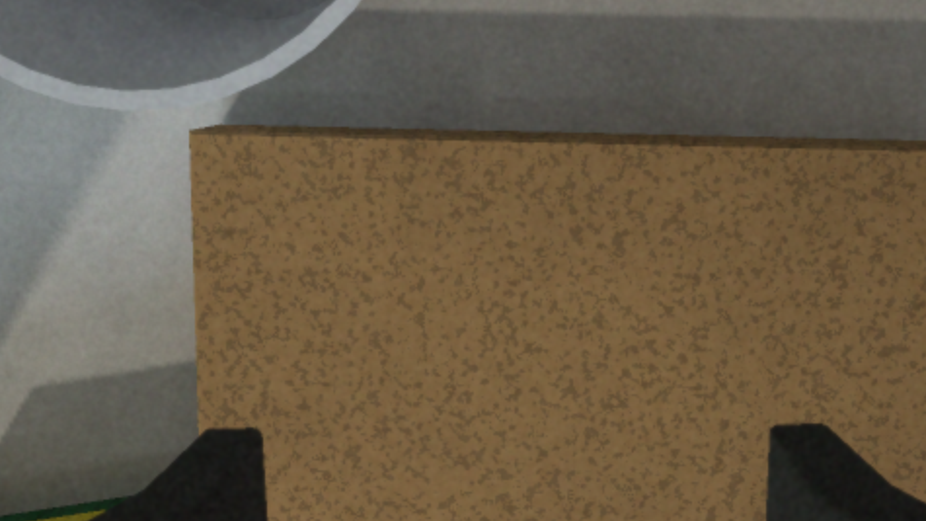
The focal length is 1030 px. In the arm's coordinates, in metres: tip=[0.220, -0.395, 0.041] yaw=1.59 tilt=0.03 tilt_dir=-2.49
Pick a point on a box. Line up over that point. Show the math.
Box: at (564, 344)
Where the gripper would land: (519, 334)
Offset right in the image ≈ 0.009 m
Offset up in the image ≈ -0.002 m
Image right, in the arm's axes = (cos(yaw), sin(yaw)) = (cos(1.59), sin(1.59)) = (-0.019, 1.000)
Image up, in the arm's axes = (-sin(yaw), cos(yaw)) = (-1.000, -0.019)
Move = offset right * image right + offset up * image up = 0.009 * (-0.019, 1.000) + (-0.002) * (-1.000, -0.019) = (0.002, 0.009) m
Goal = tip + move = (0.220, -0.395) + (0.002, 0.009) = (0.222, -0.386) m
Distance to move = sqrt(0.002^2 + 0.009^2) = 0.009 m
Already lined up (within 0.02 m)? 0.009 < 0.02, so yes
